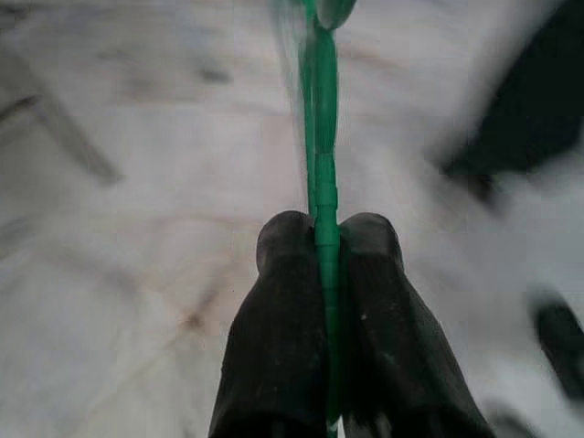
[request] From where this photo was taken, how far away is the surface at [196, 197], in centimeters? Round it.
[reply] 80 cm
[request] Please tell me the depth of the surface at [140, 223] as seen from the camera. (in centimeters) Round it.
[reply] 81 cm
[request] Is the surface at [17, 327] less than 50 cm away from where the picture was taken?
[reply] No
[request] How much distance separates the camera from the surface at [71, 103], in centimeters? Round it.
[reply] 90 cm
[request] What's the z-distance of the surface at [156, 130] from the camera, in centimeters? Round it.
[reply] 85 cm
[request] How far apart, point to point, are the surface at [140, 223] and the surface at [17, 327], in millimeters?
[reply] 366 mm
